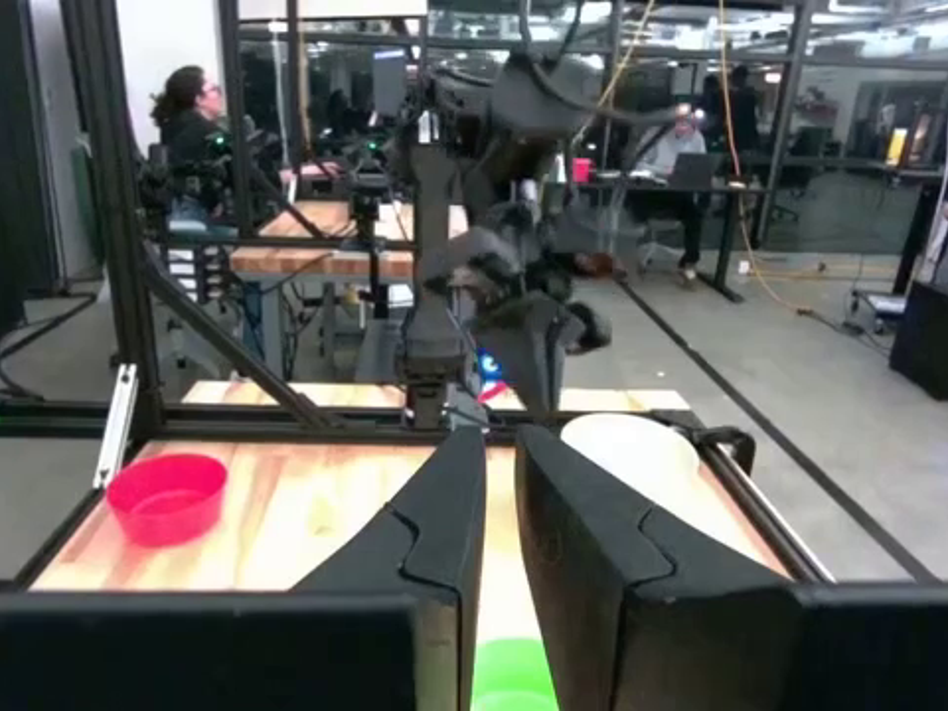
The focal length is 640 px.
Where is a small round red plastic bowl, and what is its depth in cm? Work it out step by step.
Location: (166, 490)
Endpoints: (107, 500), (222, 500)
Size in pixels = 222 - 107 = 115 px
Actual size ≈ 12.1 cm
Depth = focal length * actual size / size in pixels = 640 * 12.1 / 115 = 67.3 cm
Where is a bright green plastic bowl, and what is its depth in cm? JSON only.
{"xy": [496, 680], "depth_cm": 50.7}
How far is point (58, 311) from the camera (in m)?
3.801
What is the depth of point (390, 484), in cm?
76.7
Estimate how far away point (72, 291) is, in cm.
405.8
